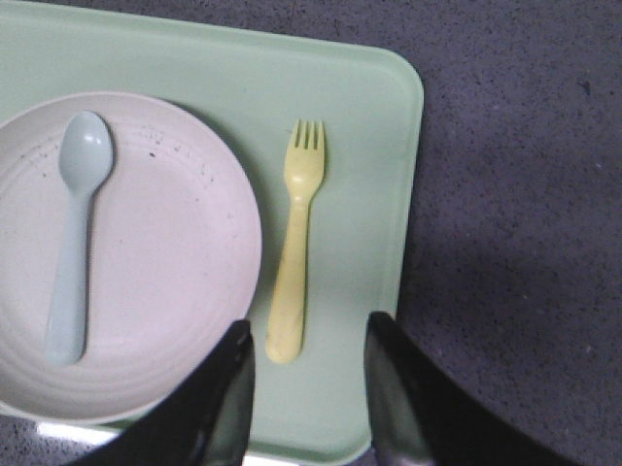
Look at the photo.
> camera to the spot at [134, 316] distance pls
29.3 centimetres
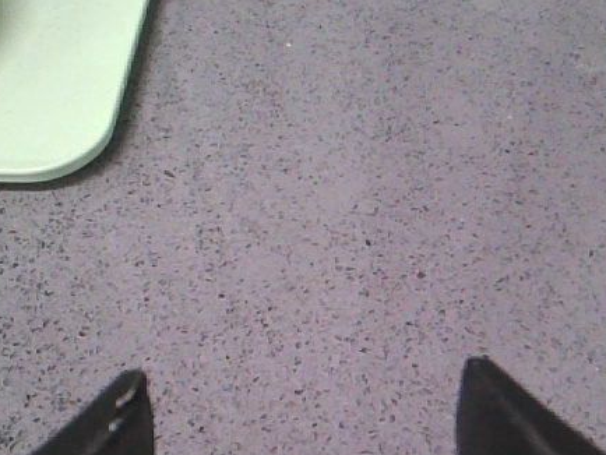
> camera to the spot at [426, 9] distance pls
40.5 centimetres
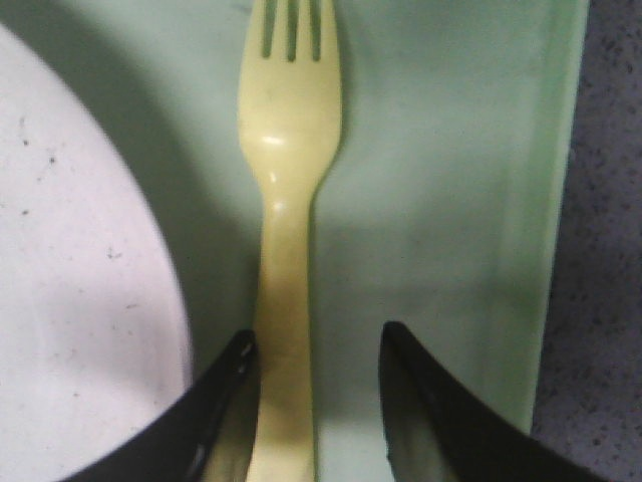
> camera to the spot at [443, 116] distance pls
13.3 centimetres
